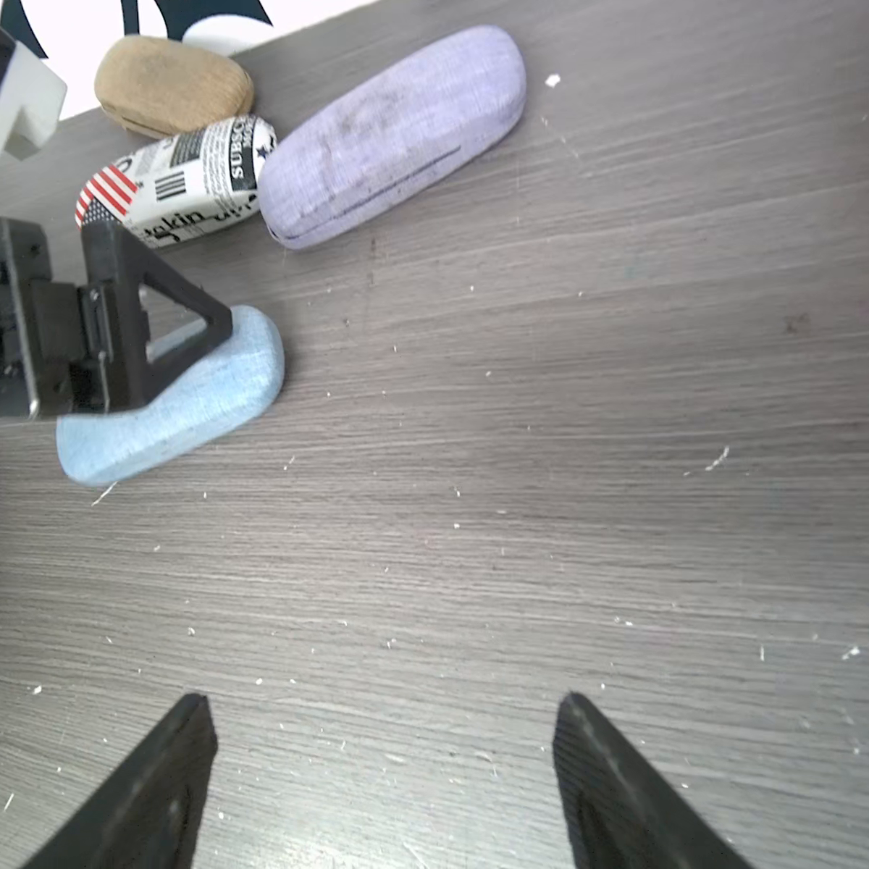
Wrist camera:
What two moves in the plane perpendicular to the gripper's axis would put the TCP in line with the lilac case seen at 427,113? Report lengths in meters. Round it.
Move the gripper 0.02 m right and 0.12 m up.

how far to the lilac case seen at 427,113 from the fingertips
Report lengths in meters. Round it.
That's about 0.26 m.

